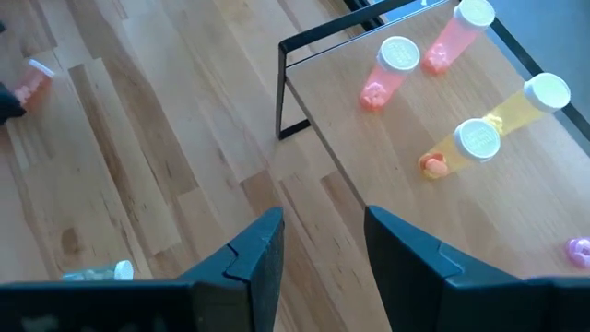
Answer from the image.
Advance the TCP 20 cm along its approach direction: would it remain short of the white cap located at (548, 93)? No
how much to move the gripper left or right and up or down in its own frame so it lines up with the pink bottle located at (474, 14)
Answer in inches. In the gripper frame, pointing the fingers straight at the pink bottle located at (474, 14) calls for a shift of 4.5 in right and 3.3 in up.
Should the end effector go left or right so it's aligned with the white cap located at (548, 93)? Hmm, right.
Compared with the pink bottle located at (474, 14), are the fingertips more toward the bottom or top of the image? The fingertips are closer to the bottom edge than the pink bottle located at (474, 14).
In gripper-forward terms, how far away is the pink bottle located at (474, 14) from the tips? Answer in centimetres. About 14.3 cm, forward only.
